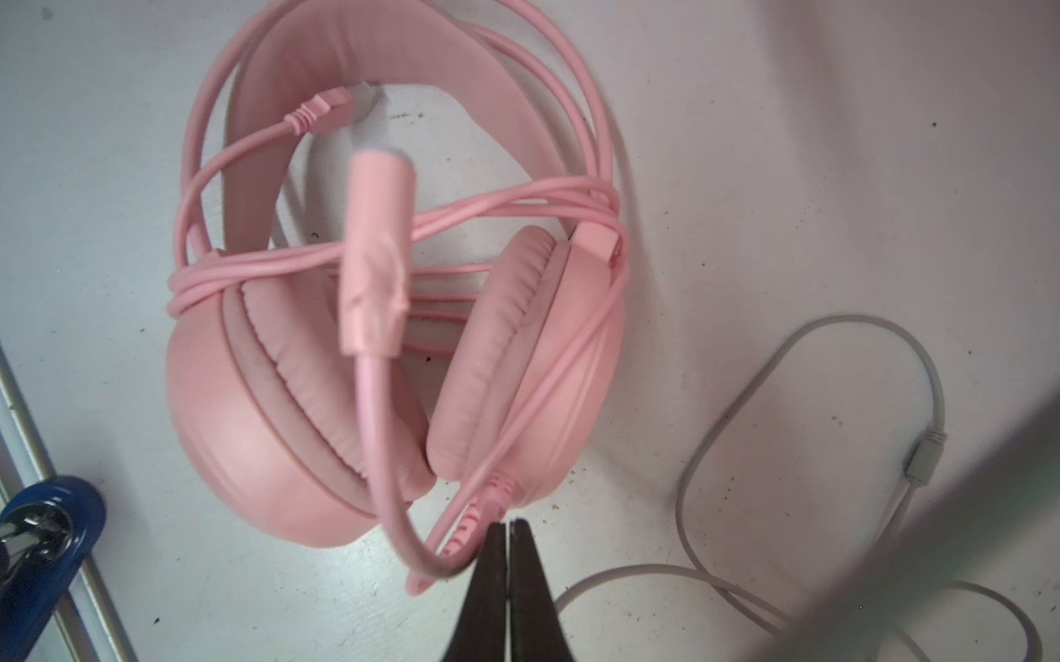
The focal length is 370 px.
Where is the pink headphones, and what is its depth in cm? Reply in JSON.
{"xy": [311, 442], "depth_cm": 10.2}
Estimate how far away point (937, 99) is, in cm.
23.8
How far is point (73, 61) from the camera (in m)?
0.179
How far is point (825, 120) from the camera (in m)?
0.228
